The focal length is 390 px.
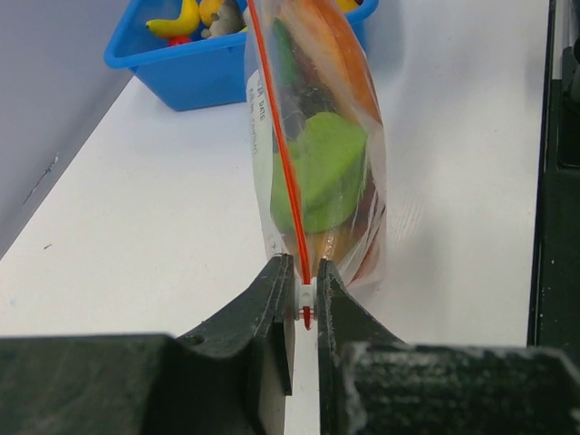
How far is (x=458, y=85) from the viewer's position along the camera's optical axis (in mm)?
523

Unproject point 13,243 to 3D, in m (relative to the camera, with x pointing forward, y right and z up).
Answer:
(0.618, -0.415, -0.039)

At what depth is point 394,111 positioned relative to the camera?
1.748 ft

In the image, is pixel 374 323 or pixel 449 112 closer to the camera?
pixel 374 323

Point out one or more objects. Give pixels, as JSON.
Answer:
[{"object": "bag", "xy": [320, 154]}, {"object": "white slider", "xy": [306, 294]}]

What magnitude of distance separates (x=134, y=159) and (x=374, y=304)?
17.57 inches

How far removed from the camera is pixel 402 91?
1.791 ft

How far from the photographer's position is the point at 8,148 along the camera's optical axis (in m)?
0.634

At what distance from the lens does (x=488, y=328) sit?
356 mm

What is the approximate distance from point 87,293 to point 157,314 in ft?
0.379

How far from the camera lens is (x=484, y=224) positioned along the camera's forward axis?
0.410 metres

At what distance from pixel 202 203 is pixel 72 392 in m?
0.526

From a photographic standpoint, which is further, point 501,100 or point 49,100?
point 49,100

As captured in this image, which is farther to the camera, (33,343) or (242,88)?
(242,88)

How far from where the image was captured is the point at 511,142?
0.452 m

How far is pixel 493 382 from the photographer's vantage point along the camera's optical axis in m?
0.030

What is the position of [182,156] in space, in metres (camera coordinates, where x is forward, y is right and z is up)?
(0.609, -0.161, 0.092)

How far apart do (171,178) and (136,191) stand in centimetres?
5.7
